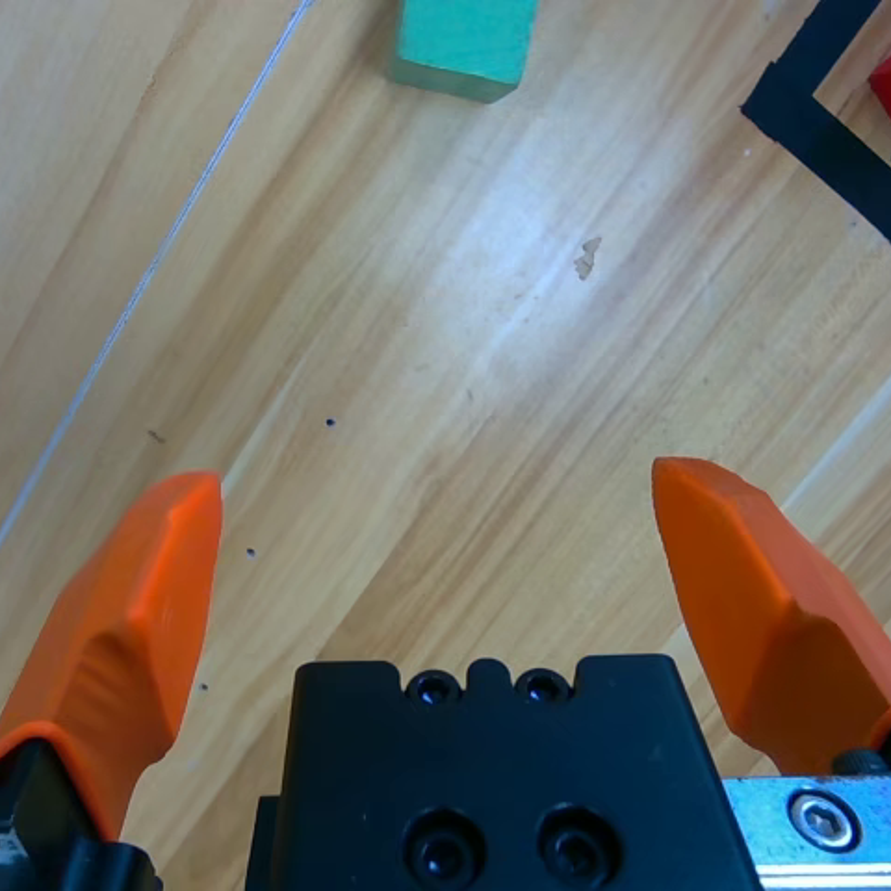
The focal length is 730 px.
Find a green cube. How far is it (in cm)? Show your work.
Position in the image: (463, 47)
Edges: (400, 31), (526, 54)
Size in the image = sqrt((526 - 400)^2 + (54 - 31)^2) = 128 px
Physical size: about 4.0 cm
Depth = focal length * physical size / size in the image = 730 * 4.0 / 128 = 22.8 cm
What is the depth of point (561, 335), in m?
0.298
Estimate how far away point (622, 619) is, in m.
0.343
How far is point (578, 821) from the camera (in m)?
0.066
